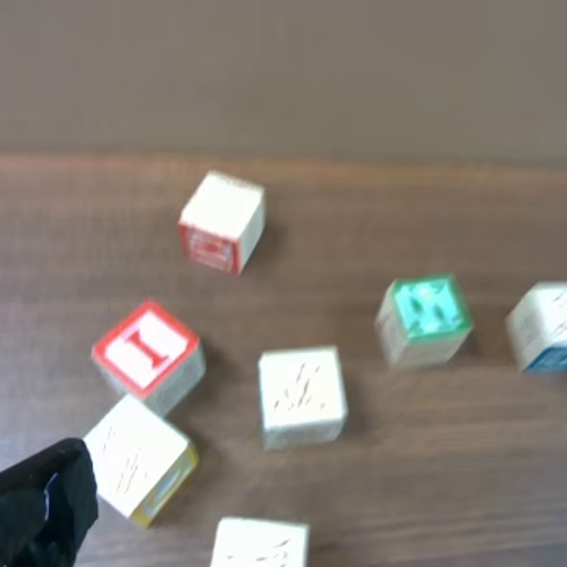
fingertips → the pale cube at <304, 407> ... 102 millimeters
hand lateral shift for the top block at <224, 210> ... left: 57 millimeters
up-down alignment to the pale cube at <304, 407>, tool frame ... down: 56 millimeters
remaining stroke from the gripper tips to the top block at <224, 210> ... 164 millimeters
